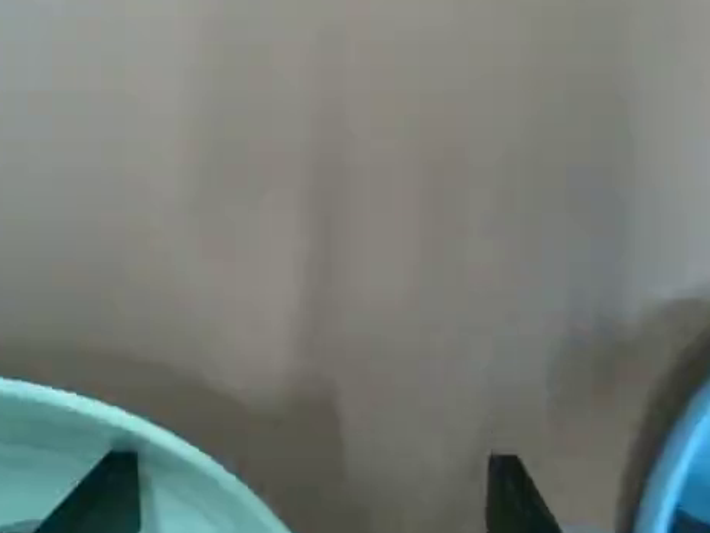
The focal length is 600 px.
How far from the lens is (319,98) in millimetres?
169

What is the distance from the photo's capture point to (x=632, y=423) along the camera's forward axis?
0.20 meters

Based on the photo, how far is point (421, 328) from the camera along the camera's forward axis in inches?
6.95

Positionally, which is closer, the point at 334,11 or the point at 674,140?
the point at 334,11

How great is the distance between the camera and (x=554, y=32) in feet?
0.64

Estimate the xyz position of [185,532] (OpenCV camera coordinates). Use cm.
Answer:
(-4.2, 6.6, 14.7)

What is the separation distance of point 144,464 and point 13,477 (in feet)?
0.10

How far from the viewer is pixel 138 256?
0.15 m

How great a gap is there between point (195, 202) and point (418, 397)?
0.09 meters

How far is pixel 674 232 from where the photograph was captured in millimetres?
206

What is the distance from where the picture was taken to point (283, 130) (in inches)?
6.53

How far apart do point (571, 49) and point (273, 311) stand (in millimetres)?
130

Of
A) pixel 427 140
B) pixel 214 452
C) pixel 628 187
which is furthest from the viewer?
pixel 628 187

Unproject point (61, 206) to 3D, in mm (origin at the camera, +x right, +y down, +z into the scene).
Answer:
(-74, -15, 148)

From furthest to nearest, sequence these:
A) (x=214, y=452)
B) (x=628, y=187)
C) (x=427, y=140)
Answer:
(x=628, y=187), (x=427, y=140), (x=214, y=452)

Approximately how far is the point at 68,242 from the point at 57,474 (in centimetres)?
5.6

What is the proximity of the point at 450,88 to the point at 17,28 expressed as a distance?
119 millimetres

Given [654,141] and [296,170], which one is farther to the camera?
[654,141]

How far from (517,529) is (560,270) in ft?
0.33

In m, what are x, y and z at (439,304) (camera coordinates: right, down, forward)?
(0.025, 0.011, 0.179)

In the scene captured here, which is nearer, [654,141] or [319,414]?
[319,414]

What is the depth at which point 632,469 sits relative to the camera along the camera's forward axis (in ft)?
0.65

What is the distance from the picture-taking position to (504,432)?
7.23 inches
